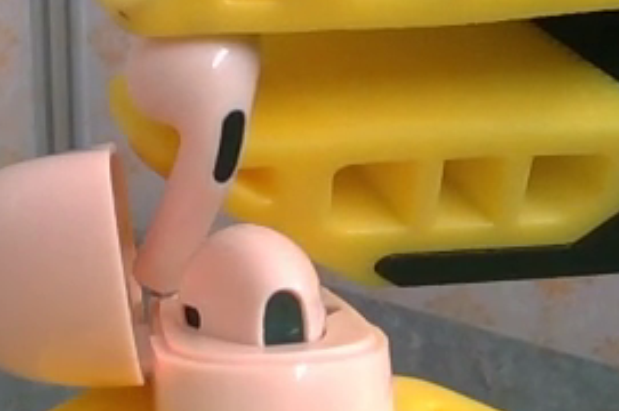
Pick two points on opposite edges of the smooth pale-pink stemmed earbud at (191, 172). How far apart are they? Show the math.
Physical size ≈ 2.1 cm
Edge pixels: (191, 39), (191, 254)
Size in pixels = 254 − 39 = 215 px
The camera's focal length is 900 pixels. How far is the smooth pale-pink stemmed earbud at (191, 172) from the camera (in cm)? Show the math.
Depth = focal length × physical size / size in pixels = 900 × 2.1 / 215 = 8.8 cm
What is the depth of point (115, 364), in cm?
8.1
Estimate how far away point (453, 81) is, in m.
0.106
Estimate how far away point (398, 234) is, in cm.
10.6
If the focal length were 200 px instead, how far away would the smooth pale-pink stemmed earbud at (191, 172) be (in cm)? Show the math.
Depth = focal length × physical size / size in pixels = 200 × 2.1 / 215 = 2.0 cm
